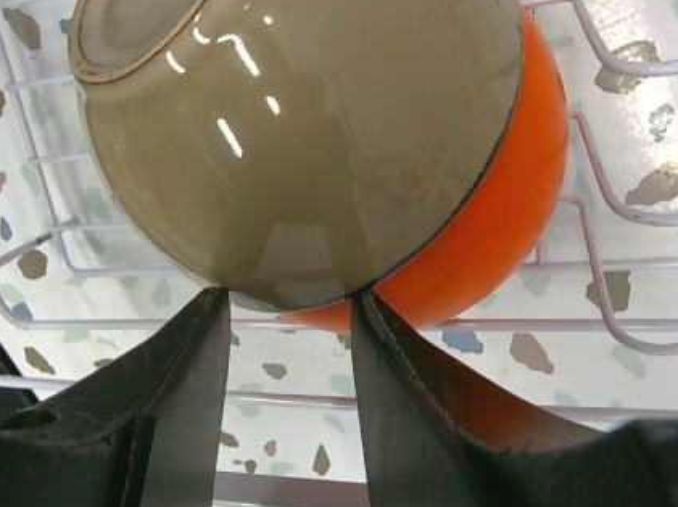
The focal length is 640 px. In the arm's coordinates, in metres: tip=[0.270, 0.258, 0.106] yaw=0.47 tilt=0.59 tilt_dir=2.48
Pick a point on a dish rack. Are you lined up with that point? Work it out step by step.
Dish rack: at (632, 333)
Going straight down, the gripper lands at: (287, 300)
Error right in the image ≈ 0.102 m
Error up in the image ≈ -0.047 m
Image right, in the arm's axes = (cos(yaw), sin(yaw)) = (cos(0.47), sin(0.47)) = (0.892, 0.453)
Image up, in the arm's axes = (-sin(yaw), cos(yaw)) = (-0.453, 0.892)
Move = error right * image right + error up * image up = 0.102 * (0.892, 0.453) + (-0.047) * (-0.453, 0.892) = (0.112, 0.004) m
Target = tip + move = (0.270, 0.258) + (0.112, 0.004) = (0.382, 0.262) m
Distance to move = sqrt(0.112^2 + 0.004^2) = 0.112 m
Lined up (within 0.02 m)? 0.112 >= 0.02, so no
